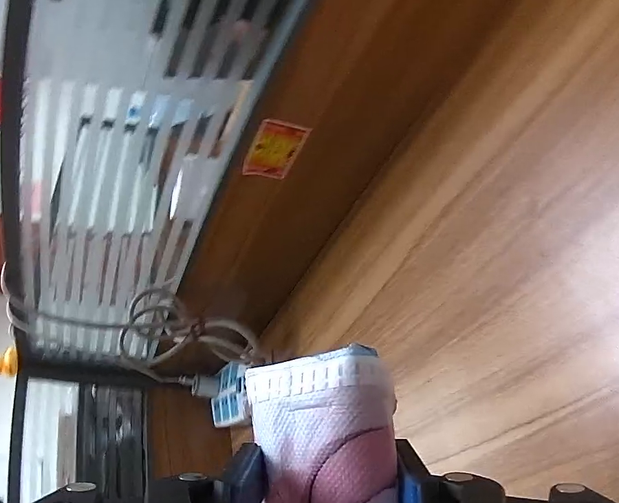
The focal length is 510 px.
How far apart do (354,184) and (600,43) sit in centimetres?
28.5

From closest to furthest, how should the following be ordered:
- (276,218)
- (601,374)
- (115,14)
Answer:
1. (601,374)
2. (115,14)
3. (276,218)

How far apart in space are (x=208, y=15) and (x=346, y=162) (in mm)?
193

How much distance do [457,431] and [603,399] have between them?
0.122 m

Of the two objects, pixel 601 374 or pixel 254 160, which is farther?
pixel 254 160

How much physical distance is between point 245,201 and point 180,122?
0.110 meters

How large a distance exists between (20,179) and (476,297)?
1.403 ft

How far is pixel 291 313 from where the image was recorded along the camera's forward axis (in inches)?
24.32

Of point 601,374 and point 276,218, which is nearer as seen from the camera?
point 601,374

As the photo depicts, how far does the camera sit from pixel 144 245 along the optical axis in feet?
1.785

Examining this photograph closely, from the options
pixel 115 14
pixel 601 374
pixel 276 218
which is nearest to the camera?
pixel 601 374

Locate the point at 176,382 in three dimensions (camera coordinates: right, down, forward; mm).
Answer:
(-209, 198, 754)

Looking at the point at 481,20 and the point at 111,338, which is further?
the point at 111,338

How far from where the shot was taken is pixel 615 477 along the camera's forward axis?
20.1cm

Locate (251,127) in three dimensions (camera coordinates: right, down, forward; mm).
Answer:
(-51, -109, 438)

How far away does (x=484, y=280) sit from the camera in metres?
0.329

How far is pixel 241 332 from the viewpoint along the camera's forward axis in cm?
61.7

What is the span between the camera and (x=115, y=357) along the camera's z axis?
706mm

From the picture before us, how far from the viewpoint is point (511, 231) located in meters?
0.314

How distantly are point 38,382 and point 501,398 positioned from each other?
26.27 inches

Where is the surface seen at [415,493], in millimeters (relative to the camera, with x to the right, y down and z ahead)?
(21, 48, 92)

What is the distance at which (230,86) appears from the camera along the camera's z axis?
1.352ft

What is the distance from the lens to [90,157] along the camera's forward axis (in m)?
0.448
